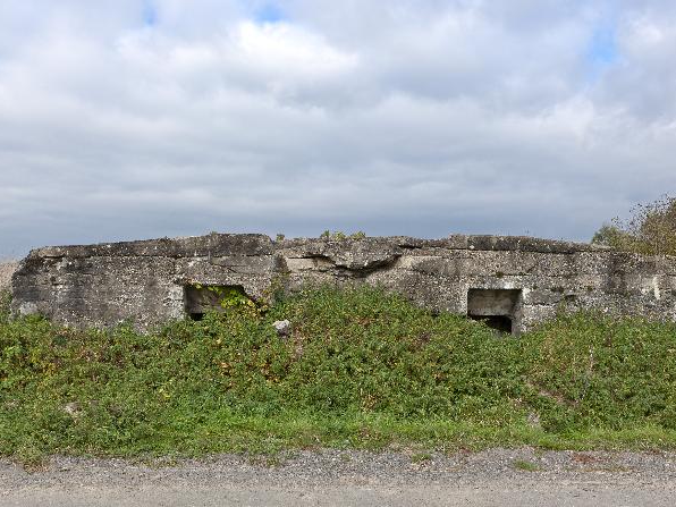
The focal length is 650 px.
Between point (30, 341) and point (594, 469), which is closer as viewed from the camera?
point (594, 469)

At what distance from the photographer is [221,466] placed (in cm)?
550

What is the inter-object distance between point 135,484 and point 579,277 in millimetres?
7568

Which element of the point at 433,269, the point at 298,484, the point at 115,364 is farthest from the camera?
the point at 433,269

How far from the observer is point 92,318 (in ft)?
32.8

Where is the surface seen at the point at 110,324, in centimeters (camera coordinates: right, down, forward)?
(-352, 111, 994)

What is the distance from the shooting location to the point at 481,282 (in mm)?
10188

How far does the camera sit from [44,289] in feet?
33.2

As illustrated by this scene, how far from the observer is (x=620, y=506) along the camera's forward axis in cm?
487

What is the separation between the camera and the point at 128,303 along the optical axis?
996cm

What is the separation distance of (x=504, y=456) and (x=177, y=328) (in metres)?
5.29

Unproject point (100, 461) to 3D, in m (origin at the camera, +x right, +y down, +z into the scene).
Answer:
(-2.07, 1.81, 5.60)

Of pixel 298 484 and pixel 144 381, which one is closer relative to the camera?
pixel 298 484

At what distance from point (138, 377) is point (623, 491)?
541cm

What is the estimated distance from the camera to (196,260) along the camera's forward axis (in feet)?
32.9

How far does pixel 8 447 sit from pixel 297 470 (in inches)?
105

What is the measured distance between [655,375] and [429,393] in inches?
114

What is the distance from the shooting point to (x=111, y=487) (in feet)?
16.6

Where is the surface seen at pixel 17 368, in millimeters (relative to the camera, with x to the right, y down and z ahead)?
(-4192, 1499, 8368)

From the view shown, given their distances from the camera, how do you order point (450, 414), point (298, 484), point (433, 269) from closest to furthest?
point (298, 484) → point (450, 414) → point (433, 269)

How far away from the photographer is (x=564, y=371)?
8.06 meters

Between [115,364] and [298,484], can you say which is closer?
[298,484]

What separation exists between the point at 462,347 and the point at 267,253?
3352 mm
